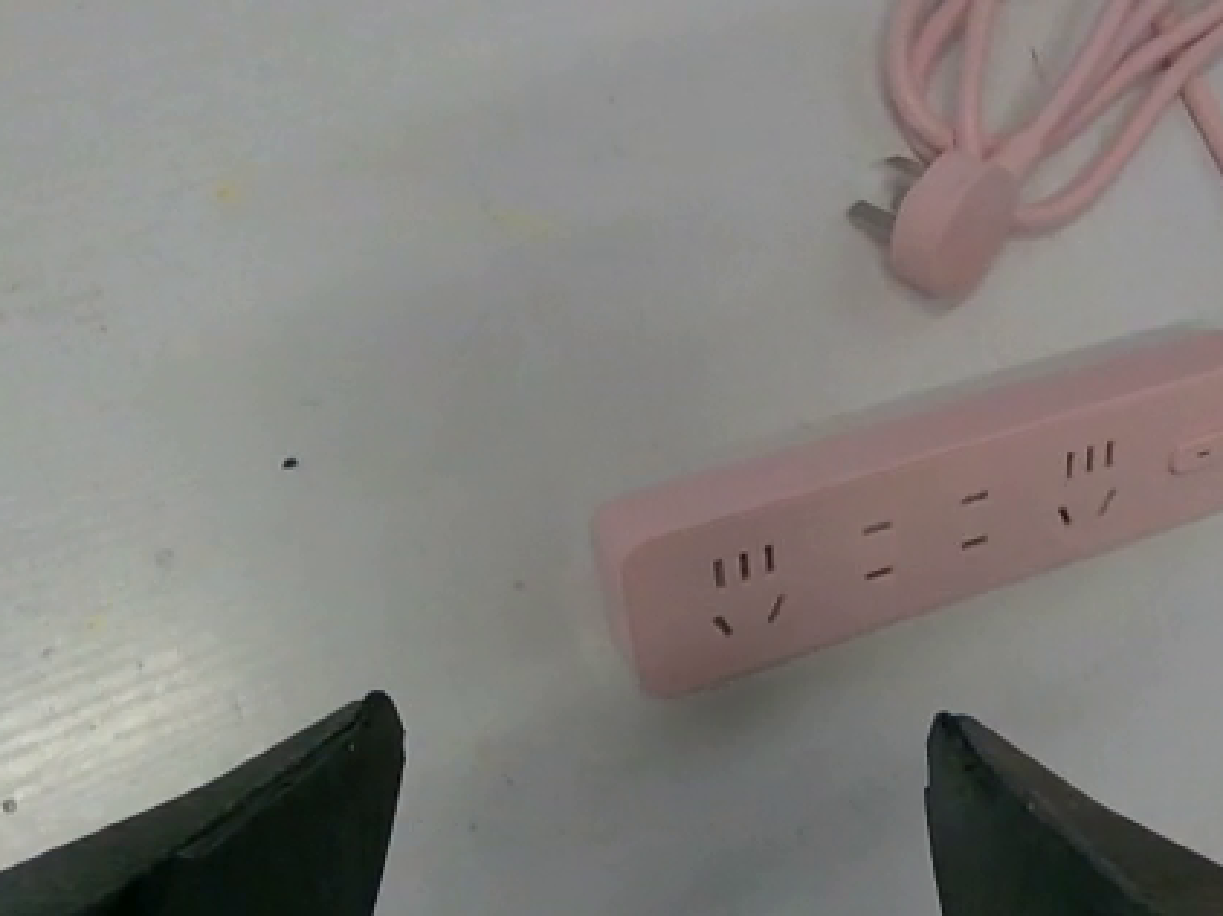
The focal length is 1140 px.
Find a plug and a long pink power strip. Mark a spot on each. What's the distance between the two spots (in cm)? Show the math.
Plug: pixel (946, 230), depth ~ 29.6 cm
Long pink power strip: pixel (752, 563), depth ~ 26.4 cm
Gap in the image plane ~ 10.2 cm
Depth gap = 29.6 - 26.4 = 3.2 cm
Straight-line distance = sqrt(gap in the image plane**2 + depth gap**2) = sqrt(10.2**2 + 3.2**2) = 10.7 cm
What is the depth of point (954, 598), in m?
0.294
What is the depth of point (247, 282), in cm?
27.6
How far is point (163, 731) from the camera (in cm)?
25.9
